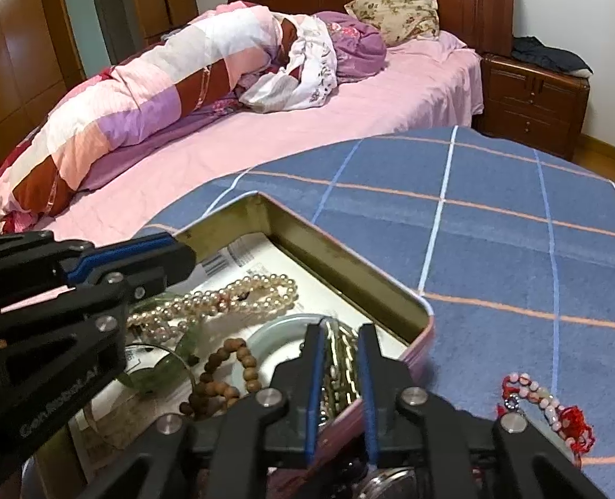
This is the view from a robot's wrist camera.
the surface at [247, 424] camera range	6.7 centimetres
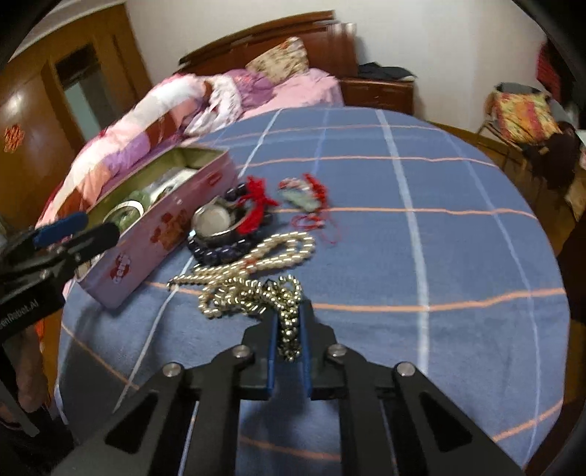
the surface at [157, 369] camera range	11.6 centimetres
